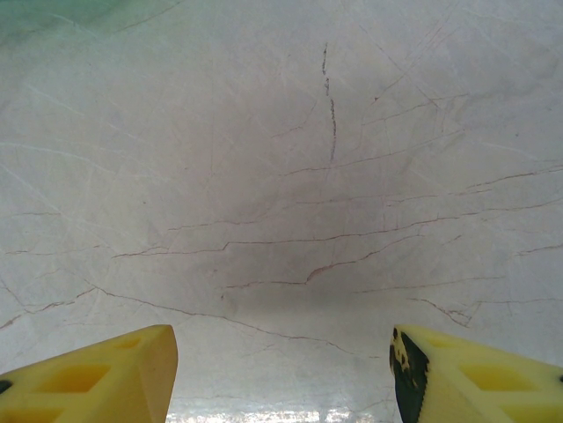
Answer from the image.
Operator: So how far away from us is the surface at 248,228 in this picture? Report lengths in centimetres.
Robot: 13.6 cm
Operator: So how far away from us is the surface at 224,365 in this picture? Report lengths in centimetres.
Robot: 13.5 cm
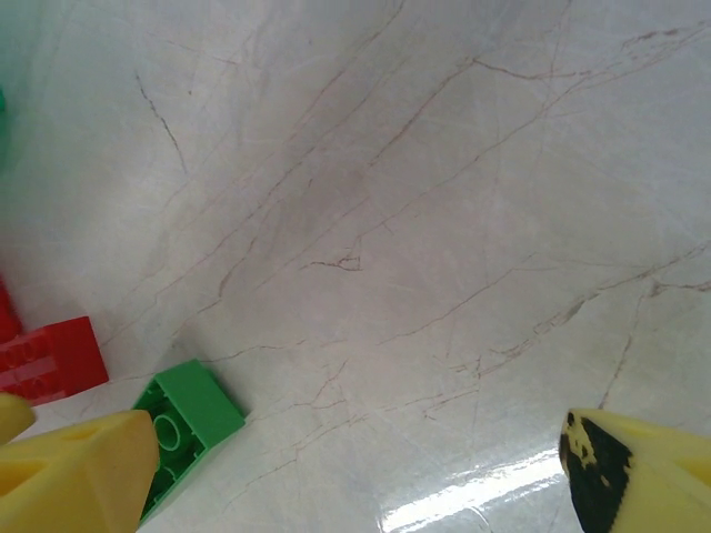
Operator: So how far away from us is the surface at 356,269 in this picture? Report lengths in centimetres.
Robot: 13.4 cm
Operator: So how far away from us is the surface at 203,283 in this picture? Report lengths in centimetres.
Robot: 16.2 cm
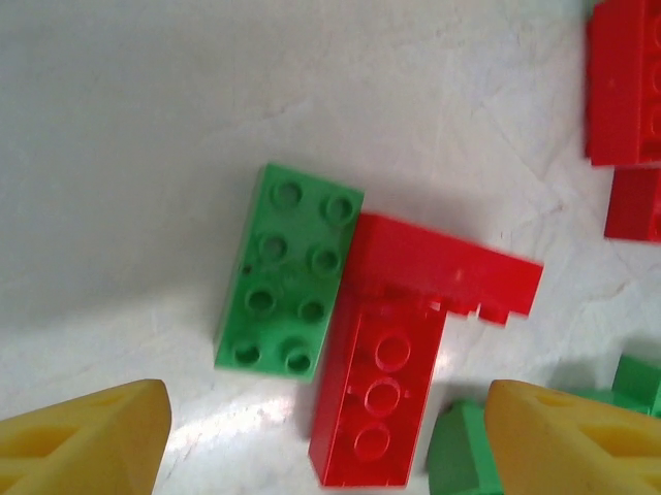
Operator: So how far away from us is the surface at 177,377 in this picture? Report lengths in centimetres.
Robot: 13.6 cm
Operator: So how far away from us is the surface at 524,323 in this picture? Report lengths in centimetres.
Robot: 17.4 cm
